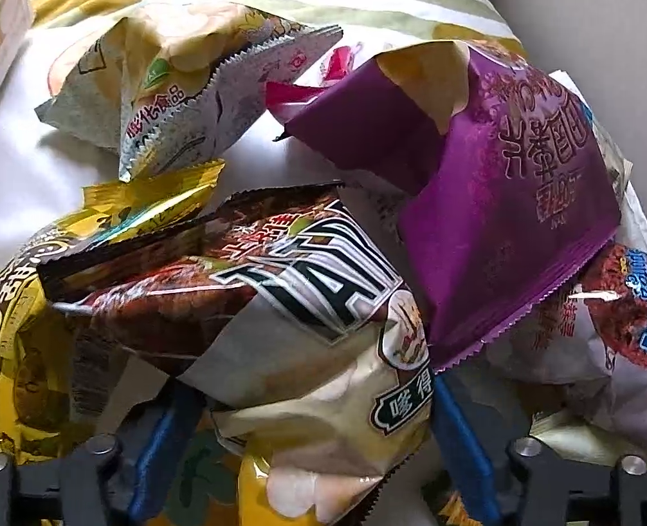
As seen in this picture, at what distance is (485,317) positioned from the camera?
11.2cm

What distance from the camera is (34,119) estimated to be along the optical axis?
159 millimetres

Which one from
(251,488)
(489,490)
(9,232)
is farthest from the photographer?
(9,232)

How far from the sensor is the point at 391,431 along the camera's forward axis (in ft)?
0.290

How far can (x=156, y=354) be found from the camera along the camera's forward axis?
0.269 ft

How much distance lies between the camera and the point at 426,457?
14.6 cm

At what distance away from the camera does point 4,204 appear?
13.8 cm

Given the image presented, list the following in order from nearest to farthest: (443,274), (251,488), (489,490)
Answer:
(489,490), (251,488), (443,274)

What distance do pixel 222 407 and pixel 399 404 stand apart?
4.4 cm

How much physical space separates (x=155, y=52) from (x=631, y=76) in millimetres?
852

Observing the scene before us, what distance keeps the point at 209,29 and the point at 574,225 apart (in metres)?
0.143

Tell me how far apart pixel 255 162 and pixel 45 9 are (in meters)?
0.629

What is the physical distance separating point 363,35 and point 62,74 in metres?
0.533

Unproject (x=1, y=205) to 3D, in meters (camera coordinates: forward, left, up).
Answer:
(0.137, 0.149, 0.027)

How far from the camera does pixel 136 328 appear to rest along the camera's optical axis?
0.078m

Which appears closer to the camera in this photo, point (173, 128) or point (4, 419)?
point (4, 419)

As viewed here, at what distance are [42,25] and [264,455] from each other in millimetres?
683

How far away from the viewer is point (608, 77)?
0.599 metres

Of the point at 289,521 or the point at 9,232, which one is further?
the point at 9,232

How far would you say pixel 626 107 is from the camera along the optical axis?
0.572 metres

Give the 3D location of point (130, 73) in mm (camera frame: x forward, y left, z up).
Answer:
(117, 68, 67)

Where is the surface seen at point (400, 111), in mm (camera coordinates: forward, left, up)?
(120, -25, 49)

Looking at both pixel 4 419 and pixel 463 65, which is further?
pixel 463 65
